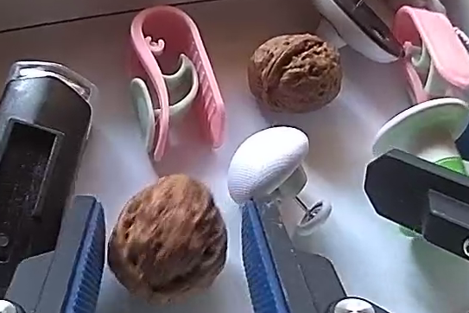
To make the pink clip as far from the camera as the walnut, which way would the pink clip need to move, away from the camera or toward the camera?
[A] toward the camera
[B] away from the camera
[A]
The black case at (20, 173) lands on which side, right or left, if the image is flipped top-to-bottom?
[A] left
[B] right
[A]
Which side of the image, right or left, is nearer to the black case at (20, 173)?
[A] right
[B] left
[B]
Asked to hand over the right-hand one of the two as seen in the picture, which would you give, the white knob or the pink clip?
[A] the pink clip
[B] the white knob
[B]
